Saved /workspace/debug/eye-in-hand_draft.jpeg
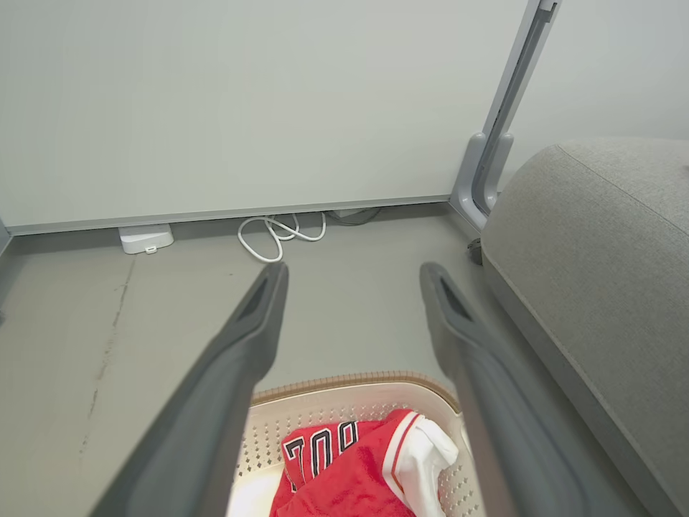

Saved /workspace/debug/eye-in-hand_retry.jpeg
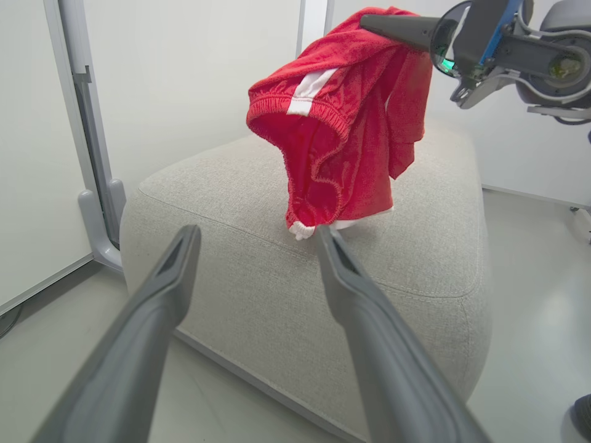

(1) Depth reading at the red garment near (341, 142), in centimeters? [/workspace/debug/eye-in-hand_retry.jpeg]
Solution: 26.9
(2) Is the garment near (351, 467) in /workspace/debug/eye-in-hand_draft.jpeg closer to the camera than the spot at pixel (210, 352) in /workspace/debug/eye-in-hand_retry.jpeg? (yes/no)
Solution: yes
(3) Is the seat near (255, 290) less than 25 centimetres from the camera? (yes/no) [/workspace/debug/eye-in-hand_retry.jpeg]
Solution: no
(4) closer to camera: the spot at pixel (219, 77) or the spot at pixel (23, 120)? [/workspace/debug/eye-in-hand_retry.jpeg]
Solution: spot at pixel (23, 120)
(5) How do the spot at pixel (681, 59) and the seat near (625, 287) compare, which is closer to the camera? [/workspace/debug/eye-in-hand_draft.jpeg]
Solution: seat near (625, 287)
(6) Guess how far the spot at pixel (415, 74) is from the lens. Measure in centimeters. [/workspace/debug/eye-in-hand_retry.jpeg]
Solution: 26.1
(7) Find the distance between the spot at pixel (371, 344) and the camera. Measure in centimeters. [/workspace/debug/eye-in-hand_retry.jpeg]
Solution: 6.5
